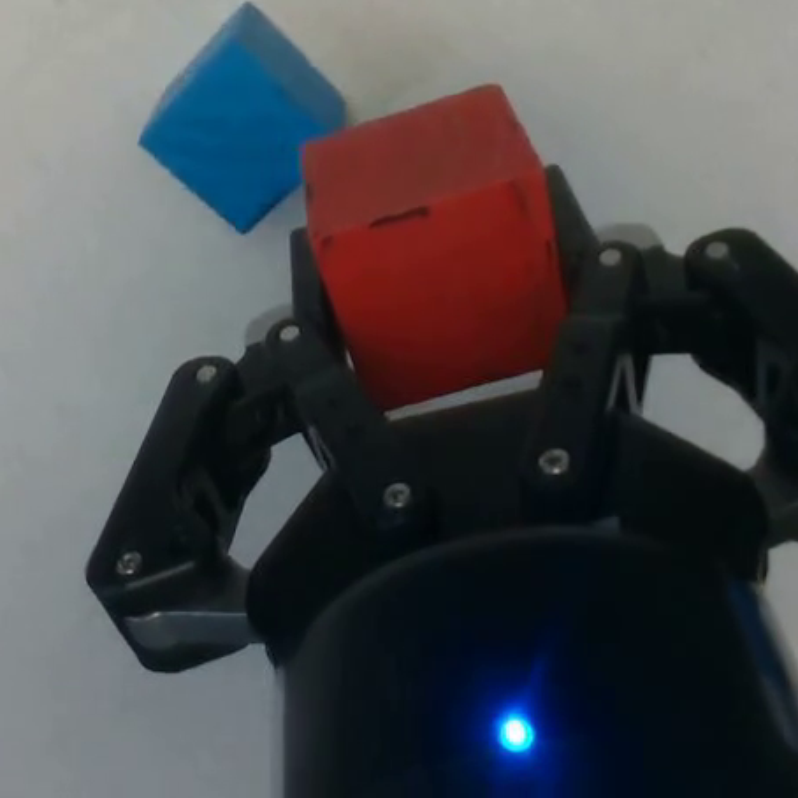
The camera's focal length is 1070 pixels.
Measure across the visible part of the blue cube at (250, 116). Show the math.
True size ≈ 6.4 cm
Opposite edges: (187, 188), (304, 56)
Apparent size = sqrt((304 - 187)^2 + (188 - 56)^2) = 176 px
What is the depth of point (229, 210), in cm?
36.9
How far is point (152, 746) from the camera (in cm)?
60.3
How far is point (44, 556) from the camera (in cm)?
52.8
